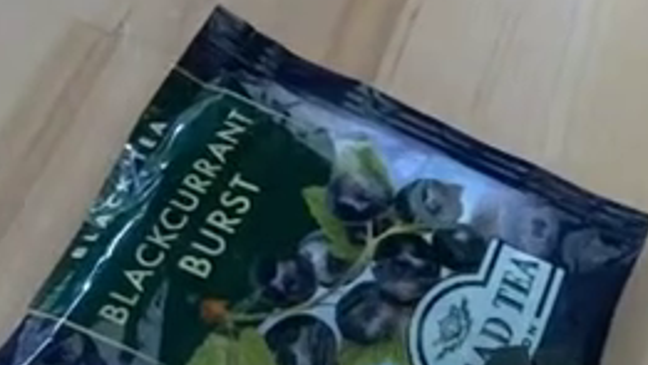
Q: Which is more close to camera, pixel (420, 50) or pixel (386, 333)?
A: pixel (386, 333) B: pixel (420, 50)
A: A
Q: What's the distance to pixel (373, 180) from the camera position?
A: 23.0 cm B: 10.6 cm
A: B
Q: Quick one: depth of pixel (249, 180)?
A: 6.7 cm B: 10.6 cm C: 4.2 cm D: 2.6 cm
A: B
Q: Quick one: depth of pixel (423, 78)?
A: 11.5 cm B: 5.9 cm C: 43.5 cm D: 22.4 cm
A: A
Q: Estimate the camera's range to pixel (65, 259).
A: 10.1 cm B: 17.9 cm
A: A
